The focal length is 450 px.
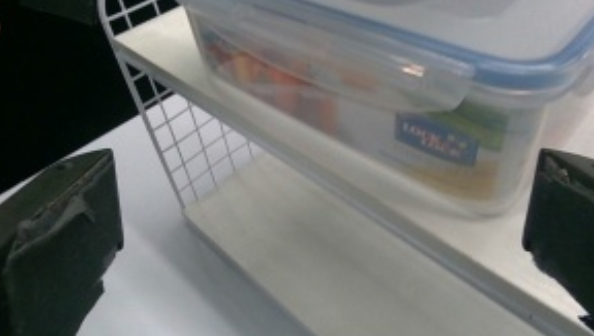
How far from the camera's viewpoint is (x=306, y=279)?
0.372m

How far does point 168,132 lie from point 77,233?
501 mm

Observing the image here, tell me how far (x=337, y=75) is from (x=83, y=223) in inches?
4.47

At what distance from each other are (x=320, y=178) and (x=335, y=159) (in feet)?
0.039

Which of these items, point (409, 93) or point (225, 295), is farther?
point (225, 295)

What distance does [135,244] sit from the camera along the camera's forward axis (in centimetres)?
43.8

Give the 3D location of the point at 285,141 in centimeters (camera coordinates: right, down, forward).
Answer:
(-0.5, -1.3, 21.1)

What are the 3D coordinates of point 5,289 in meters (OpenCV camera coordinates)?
(-0.038, 0.016, 0.059)

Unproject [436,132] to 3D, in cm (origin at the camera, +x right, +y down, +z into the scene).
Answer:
(4.7, -1.2, 15.3)

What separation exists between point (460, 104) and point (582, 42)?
36mm

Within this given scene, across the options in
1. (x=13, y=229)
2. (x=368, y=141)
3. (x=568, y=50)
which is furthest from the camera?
(x=368, y=141)

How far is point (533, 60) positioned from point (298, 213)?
31.5 cm

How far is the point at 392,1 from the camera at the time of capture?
149 millimetres

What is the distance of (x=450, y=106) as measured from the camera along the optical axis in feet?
0.438

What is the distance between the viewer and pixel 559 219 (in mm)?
85

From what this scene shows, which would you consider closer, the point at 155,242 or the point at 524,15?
the point at 524,15

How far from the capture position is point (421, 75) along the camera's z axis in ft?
0.440

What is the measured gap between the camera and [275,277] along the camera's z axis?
14.85 inches

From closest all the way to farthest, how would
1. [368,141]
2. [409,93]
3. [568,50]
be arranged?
1. [568,50]
2. [409,93]
3. [368,141]

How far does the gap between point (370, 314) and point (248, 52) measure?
227 mm

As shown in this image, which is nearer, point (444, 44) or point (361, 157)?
point (444, 44)

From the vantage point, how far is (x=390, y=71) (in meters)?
0.143

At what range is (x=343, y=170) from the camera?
0.192 meters
